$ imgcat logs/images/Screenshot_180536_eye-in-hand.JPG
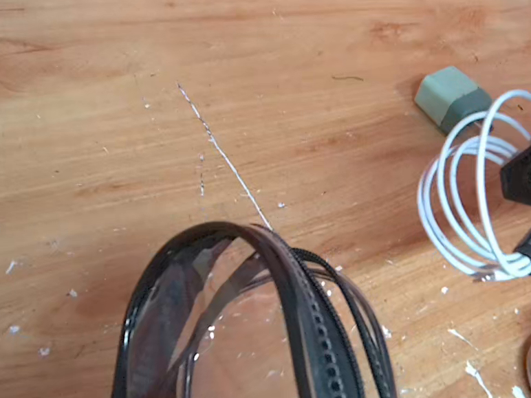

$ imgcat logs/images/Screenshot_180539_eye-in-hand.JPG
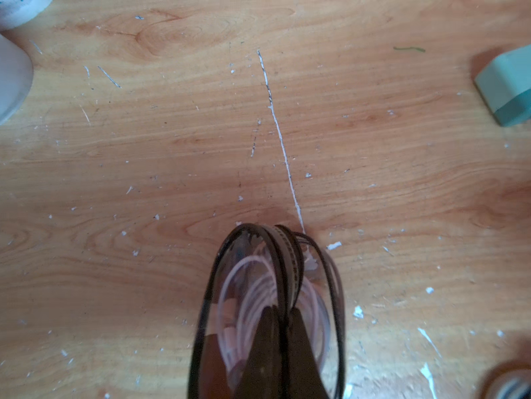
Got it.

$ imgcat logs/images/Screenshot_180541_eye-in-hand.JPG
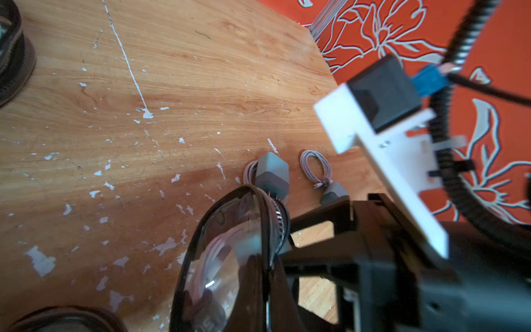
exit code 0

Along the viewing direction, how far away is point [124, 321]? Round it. ~14 cm.
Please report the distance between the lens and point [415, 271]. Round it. ~8 cm.
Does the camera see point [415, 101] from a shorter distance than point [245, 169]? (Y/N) Y.
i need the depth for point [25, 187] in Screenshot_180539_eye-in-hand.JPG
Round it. ~20 cm.
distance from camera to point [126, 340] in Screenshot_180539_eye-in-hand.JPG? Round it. ~16 cm.
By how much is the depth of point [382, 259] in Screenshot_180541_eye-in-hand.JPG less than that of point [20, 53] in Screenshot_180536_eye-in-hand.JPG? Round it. 25 cm.
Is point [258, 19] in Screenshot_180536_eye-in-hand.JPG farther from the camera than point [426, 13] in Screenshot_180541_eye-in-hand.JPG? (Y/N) N.
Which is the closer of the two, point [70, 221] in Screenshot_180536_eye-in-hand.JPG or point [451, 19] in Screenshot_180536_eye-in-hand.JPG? Point [70, 221] in Screenshot_180536_eye-in-hand.JPG.
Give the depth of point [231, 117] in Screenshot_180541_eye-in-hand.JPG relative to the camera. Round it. ~28 cm.
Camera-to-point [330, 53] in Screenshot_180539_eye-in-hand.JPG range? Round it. ~19 cm.
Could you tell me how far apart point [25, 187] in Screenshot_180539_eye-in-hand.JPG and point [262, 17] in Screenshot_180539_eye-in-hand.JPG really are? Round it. ~24 cm.
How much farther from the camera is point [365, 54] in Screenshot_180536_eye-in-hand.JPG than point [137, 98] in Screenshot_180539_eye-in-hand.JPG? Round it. 19 cm.
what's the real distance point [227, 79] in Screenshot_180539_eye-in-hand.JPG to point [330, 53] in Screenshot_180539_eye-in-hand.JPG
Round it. ~9 cm.
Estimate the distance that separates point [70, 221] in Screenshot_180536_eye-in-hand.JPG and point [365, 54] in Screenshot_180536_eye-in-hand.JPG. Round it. ~26 cm.
